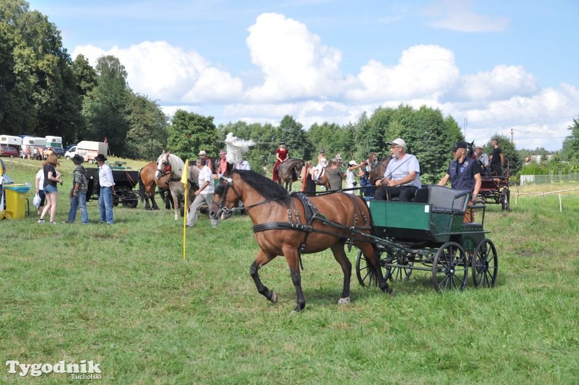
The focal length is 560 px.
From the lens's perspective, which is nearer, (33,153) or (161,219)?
(161,219)

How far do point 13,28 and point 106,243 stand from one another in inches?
2195

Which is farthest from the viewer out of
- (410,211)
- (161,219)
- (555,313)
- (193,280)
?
(161,219)

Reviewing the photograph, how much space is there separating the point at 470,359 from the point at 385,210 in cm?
321

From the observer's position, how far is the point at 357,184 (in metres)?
26.6

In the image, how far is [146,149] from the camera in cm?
7706

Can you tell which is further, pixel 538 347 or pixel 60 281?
pixel 60 281

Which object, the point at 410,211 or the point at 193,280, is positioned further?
the point at 193,280

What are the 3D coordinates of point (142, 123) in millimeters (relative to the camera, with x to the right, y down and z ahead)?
(-20556, -9588, 78250)

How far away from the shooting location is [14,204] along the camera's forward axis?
16266mm

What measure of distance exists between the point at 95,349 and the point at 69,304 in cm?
203

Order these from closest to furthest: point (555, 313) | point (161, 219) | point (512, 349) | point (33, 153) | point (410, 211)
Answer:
1. point (512, 349)
2. point (555, 313)
3. point (410, 211)
4. point (161, 219)
5. point (33, 153)

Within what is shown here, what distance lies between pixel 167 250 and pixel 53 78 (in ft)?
177

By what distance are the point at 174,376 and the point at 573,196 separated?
32442 millimetres

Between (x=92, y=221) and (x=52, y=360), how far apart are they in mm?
11288

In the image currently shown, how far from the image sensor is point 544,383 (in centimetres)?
487

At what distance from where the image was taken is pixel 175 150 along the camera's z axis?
3147 inches

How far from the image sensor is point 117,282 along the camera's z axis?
932 cm

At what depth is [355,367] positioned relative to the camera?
550 centimetres

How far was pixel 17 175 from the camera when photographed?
33312mm

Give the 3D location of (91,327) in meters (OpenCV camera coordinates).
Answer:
(-2.42, 1.64, 6.84)

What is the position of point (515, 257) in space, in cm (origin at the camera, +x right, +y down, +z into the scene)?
(477, 136, 1181)

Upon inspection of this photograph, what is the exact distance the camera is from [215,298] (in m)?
8.56
